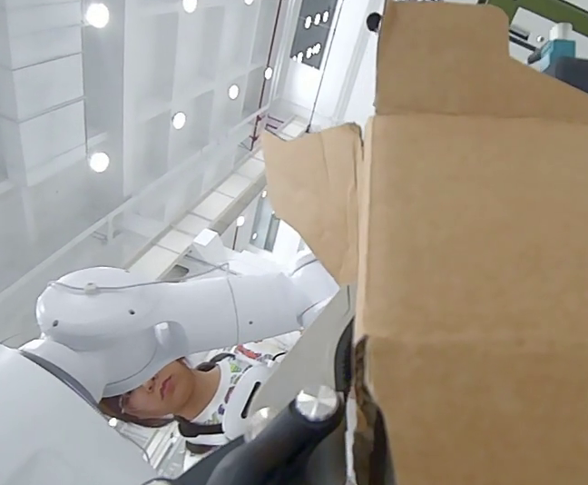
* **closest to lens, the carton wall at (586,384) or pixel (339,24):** The carton wall at (586,384)
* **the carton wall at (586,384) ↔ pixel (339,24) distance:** 7.34 metres
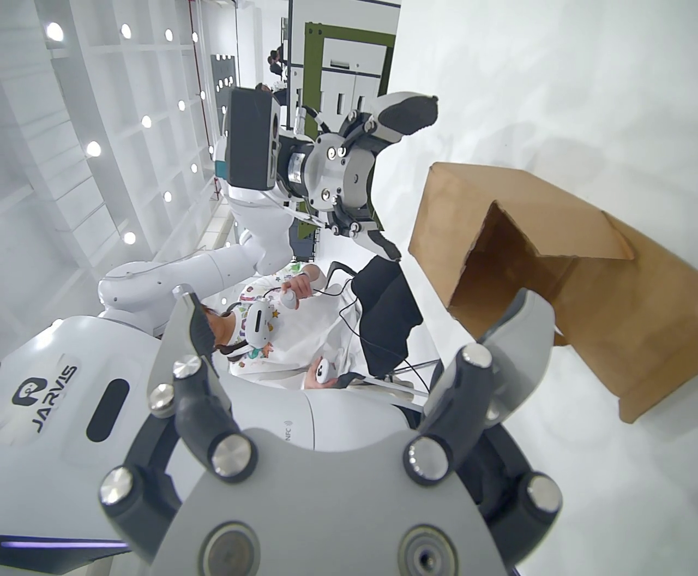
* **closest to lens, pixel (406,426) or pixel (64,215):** Pixel (406,426)
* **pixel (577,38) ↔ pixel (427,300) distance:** 0.31 metres
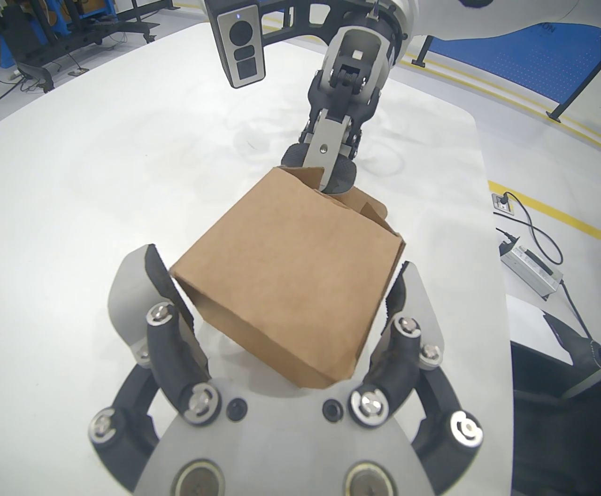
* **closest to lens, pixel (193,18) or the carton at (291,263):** The carton at (291,263)
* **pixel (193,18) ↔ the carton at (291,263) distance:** 3.60 metres
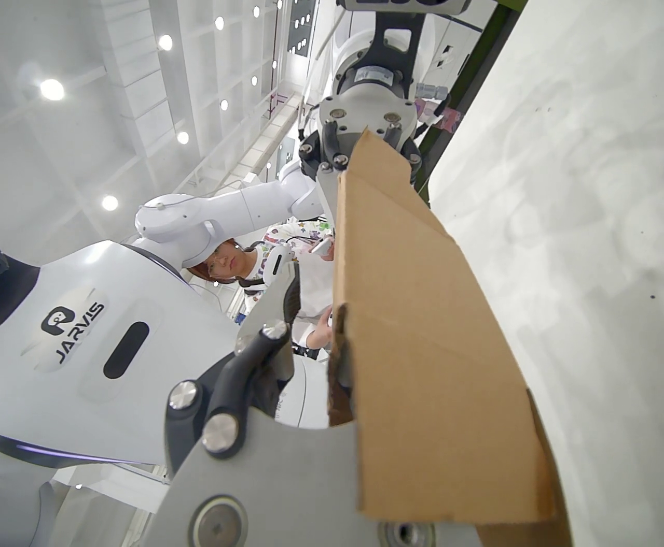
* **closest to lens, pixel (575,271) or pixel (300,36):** Pixel (575,271)
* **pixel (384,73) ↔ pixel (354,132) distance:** 0.06 metres
